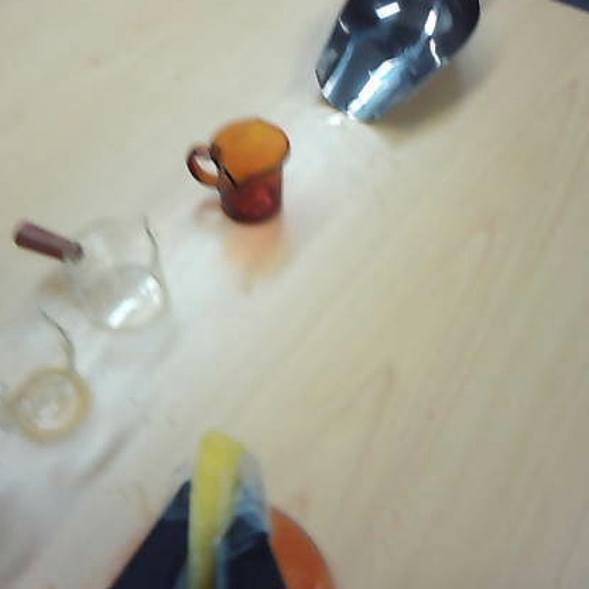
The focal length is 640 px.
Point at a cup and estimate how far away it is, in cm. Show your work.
Location: (247, 151)
Edges: (218, 131), (280, 201)
Apparent size = sqrt((280 - 218)^2 + (201 - 131)^2) = 94 px
Actual size: about 7.0 cm
Distance = focal length * actual size / apparent size = 640 * 7.0 / 94 = 47.7 cm
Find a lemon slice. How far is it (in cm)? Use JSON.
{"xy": [215, 479], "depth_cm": 9.9}
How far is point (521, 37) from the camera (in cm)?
63.5
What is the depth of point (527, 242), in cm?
49.0
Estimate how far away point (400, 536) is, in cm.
37.0
